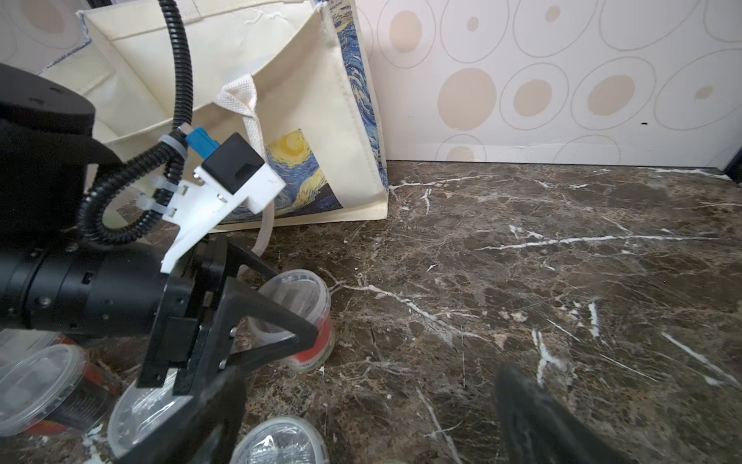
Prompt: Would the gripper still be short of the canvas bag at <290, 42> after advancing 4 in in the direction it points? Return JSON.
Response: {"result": true}

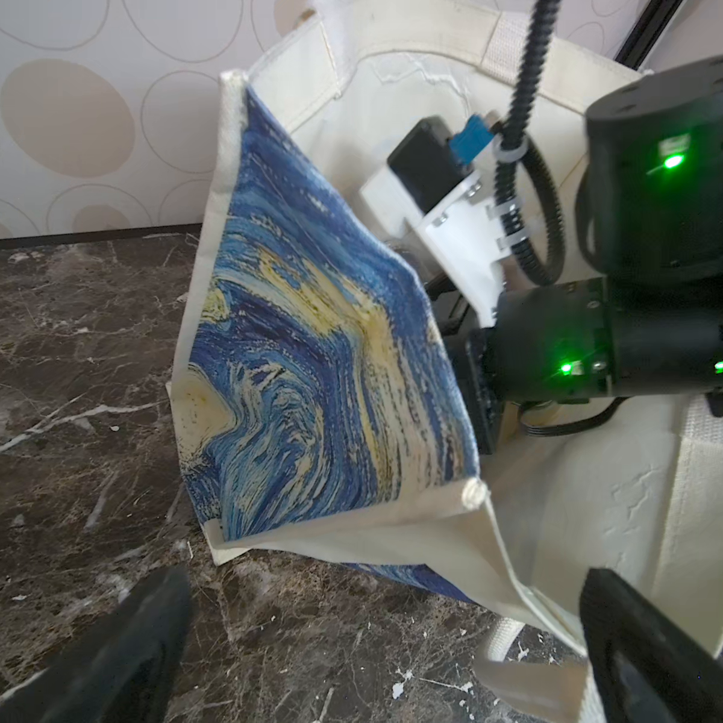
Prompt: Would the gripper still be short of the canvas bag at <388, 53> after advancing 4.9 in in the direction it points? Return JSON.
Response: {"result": true}

